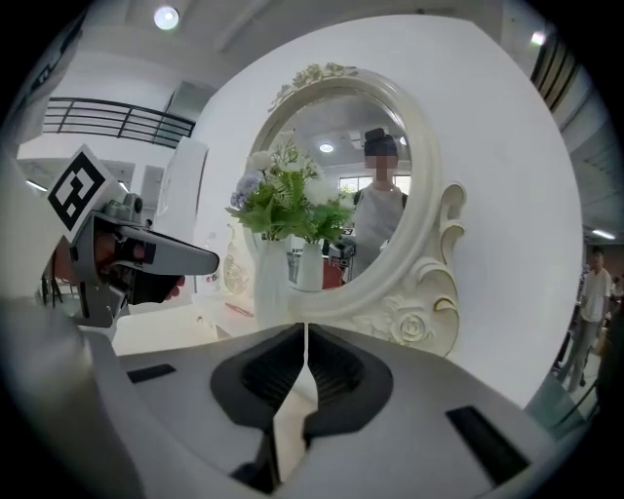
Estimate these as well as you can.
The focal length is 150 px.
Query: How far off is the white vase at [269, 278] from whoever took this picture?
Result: 26.2 centimeters
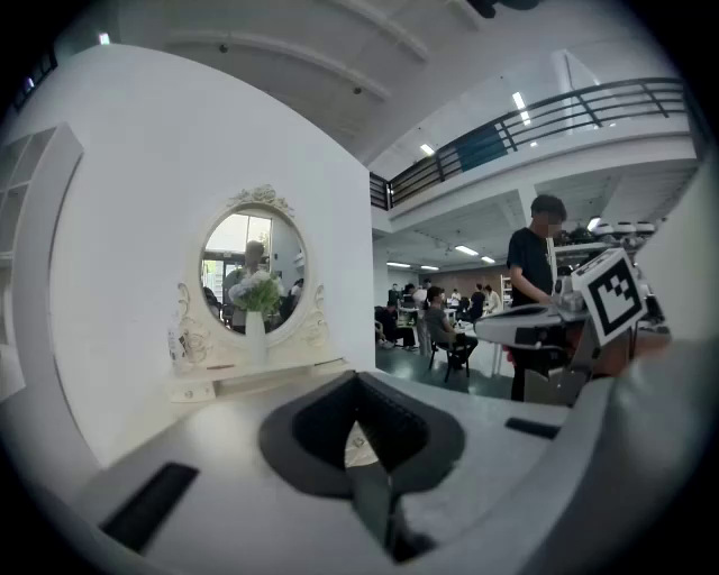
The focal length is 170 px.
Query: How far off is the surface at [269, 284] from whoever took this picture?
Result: 59.1 centimeters
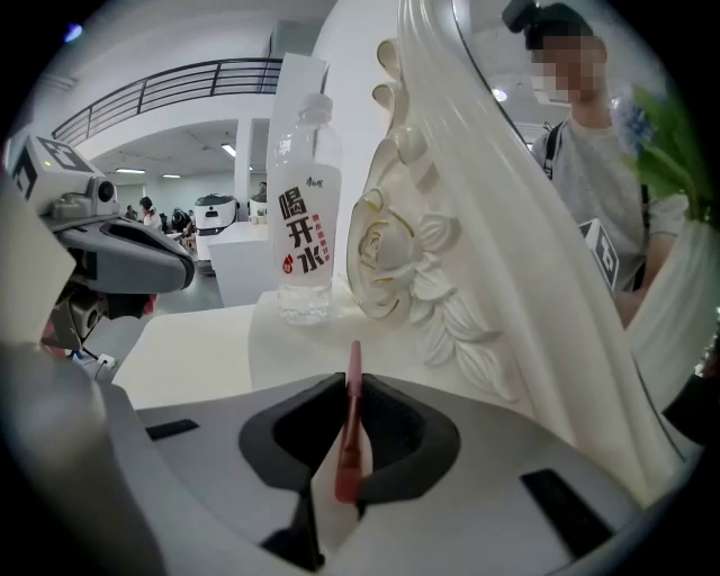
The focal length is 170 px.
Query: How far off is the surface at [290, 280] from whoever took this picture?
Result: 15.3 centimeters
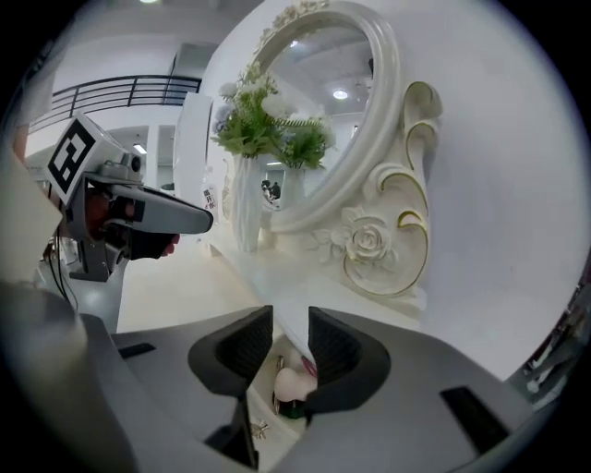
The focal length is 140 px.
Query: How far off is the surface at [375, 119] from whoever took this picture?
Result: 13.4 centimeters
